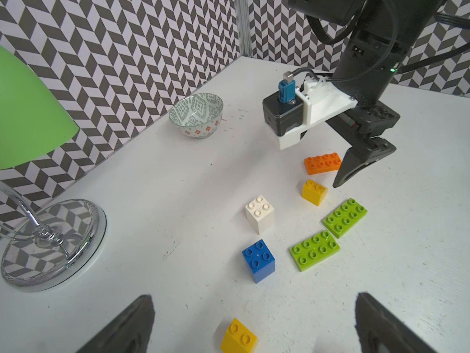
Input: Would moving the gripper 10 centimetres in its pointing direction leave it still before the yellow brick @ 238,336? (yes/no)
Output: No
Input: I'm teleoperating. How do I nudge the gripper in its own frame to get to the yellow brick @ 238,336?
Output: Left 0.3 centimetres / down 15.6 centimetres / forward 6.6 centimetres
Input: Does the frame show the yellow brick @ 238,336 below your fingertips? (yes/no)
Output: Yes
